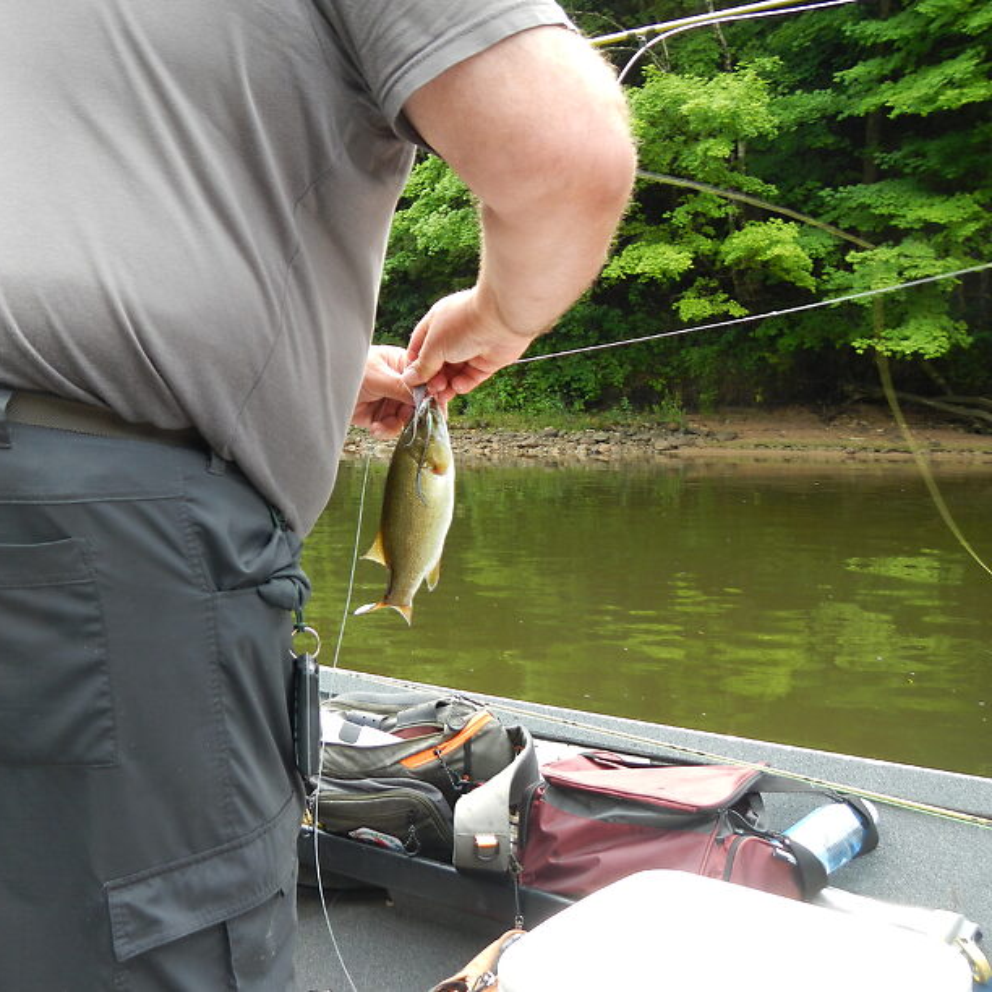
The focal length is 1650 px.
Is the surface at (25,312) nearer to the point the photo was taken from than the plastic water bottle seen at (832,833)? yes
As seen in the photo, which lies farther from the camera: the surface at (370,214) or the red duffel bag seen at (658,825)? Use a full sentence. Of the surface at (370,214) and the red duffel bag seen at (658,825), the one farther from the camera is the red duffel bag seen at (658,825).
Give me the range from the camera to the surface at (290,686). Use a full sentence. Relative to the camera, the surface at (290,686) sits at a depth of 139.0 centimetres.
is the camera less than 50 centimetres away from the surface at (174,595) no
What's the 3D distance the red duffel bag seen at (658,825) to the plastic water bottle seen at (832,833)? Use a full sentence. A straight line from the red duffel bag seen at (658,825) to the plastic water bottle seen at (832,833) would be 25.8 centimetres long.
